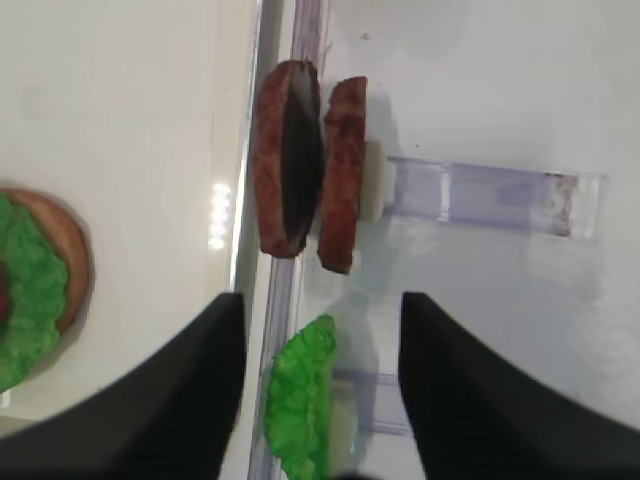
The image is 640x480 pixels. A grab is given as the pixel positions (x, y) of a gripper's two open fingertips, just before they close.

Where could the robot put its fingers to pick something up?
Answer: [[300, 169], [386, 175]]

